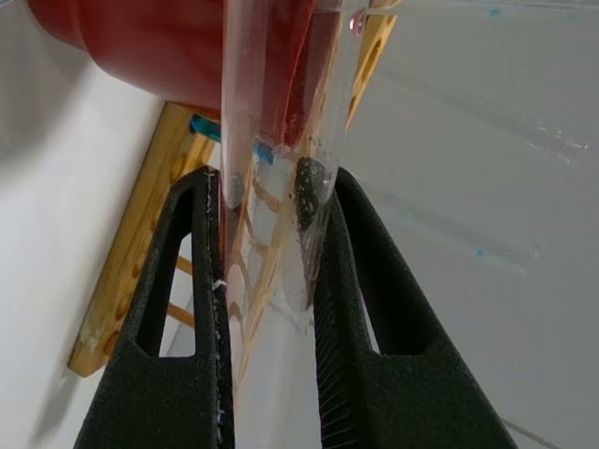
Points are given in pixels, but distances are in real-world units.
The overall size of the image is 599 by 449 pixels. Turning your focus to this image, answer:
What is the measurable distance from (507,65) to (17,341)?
0.407 metres

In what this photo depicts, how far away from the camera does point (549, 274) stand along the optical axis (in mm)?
476

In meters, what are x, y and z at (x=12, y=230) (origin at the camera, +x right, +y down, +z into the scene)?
(-0.111, 0.002, 0.204)

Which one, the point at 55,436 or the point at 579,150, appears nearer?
the point at 55,436

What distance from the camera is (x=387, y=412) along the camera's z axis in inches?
3.26

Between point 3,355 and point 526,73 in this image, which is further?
point 526,73

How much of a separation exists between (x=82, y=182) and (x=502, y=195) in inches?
13.69

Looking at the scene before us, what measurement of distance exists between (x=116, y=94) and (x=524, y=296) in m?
0.372

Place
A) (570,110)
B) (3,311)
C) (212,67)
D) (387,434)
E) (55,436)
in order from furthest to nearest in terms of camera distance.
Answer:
1. (570,110)
2. (55,436)
3. (3,311)
4. (212,67)
5. (387,434)

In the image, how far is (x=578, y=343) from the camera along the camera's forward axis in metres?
0.477

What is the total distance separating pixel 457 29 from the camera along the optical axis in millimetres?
471

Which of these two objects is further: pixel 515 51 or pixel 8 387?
pixel 515 51

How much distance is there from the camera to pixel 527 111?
0.468 m

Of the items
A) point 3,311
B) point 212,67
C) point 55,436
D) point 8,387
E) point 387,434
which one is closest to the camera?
point 387,434

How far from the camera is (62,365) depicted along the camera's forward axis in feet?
1.011

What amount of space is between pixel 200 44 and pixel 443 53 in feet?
1.235

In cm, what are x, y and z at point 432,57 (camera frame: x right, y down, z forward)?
(10.6, -13.6, 47.5)

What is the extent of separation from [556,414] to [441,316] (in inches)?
4.44

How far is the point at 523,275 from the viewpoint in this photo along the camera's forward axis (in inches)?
18.88

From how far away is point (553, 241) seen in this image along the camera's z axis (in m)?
0.474

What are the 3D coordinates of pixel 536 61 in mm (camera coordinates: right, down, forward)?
(180, -127, 464)

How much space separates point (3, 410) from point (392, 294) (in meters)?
0.236

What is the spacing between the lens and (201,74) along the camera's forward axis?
144 millimetres
